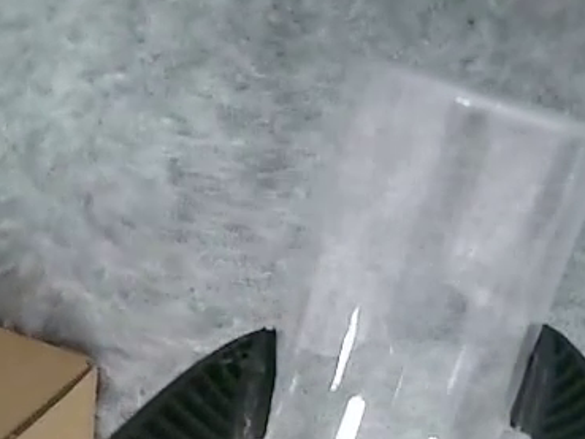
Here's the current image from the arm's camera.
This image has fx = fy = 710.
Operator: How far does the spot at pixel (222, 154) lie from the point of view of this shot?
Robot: It's roughly 0.174m from the lens.
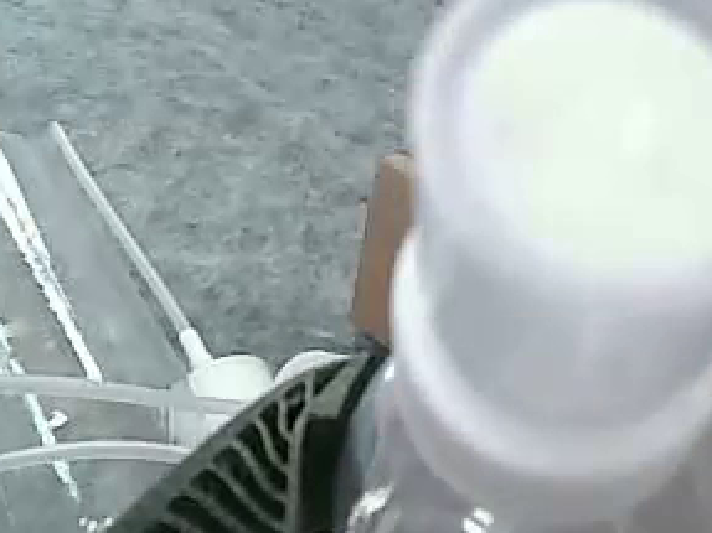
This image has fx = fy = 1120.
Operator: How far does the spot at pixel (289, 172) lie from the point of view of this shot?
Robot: It's roughly 0.345m from the lens.
